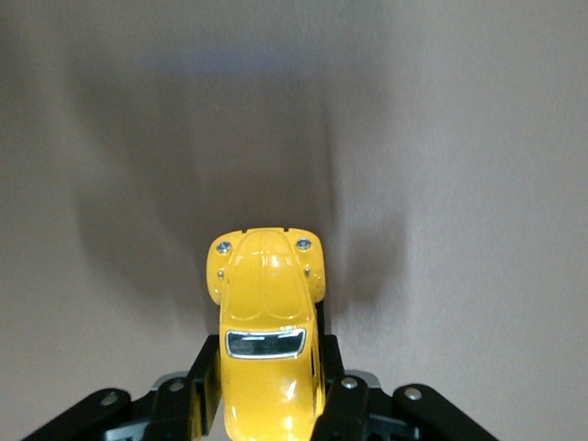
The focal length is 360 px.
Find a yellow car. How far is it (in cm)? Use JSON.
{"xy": [264, 271], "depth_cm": 12.7}
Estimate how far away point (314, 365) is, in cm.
12.7
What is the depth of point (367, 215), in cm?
14.7
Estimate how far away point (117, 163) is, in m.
0.147
